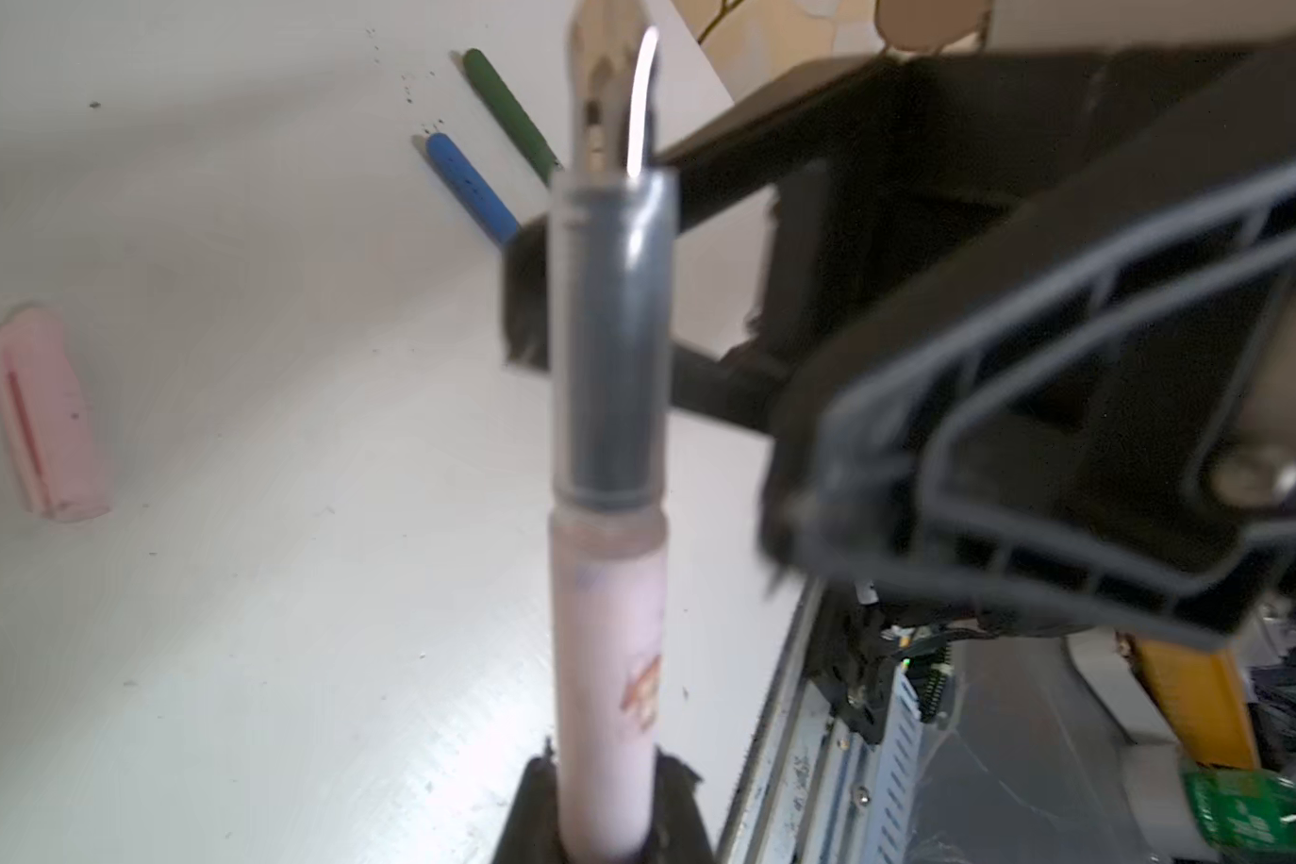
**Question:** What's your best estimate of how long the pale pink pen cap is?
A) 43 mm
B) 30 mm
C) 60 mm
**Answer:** C

